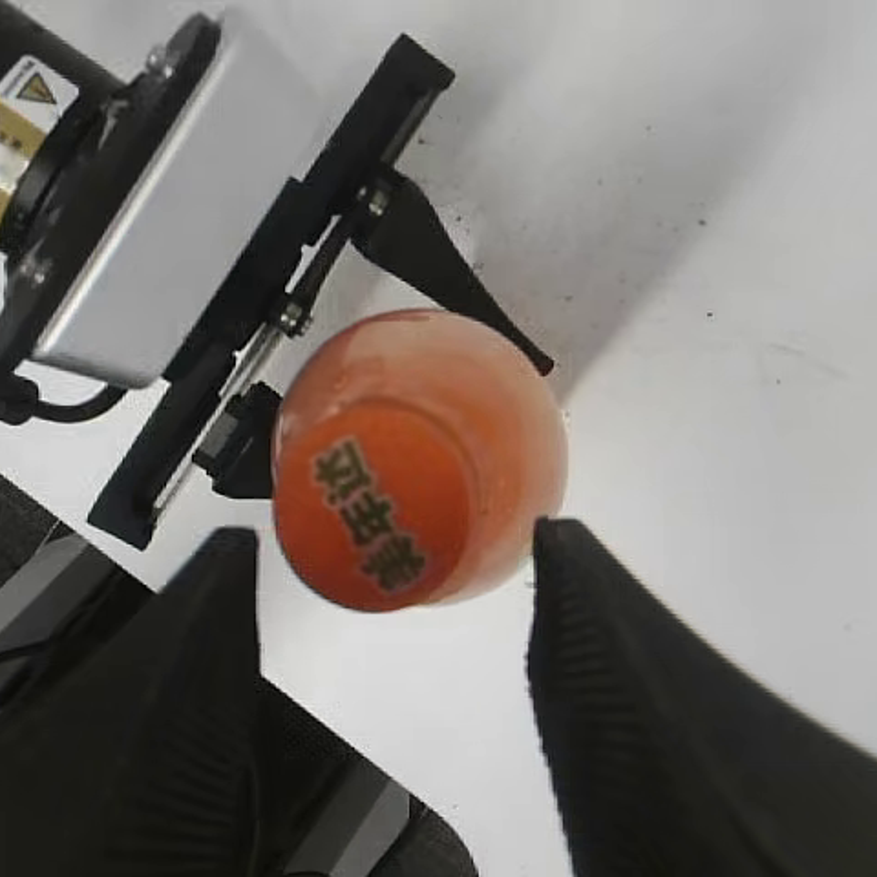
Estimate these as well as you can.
in the picture, is the bottle down or up relative to the label?
Down
Versus the label, is the orange cap @ (373, 485) closer or farther in camera depth?
Closer
in this photo, which way does the label have to slide to end up at the orange cap @ (373, 485): right or left?
Right
If the orange cap @ (373, 485) had to go to where the bottle @ (422, 439) is, what would the move be in the camera's left/right, up/down and forward/back directions?
Right: 0.7 centimeters, up: 0.6 centimeters and back: 0.0 centimeters
